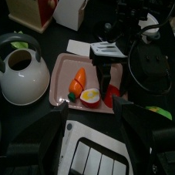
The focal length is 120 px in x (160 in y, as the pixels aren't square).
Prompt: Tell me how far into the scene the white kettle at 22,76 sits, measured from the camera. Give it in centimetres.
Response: Approximately 27 centimetres.

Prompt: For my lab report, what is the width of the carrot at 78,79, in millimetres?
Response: About 34 millimetres across.

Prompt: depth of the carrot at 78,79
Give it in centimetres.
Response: Depth: 32 centimetres.

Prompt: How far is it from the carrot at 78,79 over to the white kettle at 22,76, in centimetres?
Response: Around 13 centimetres.

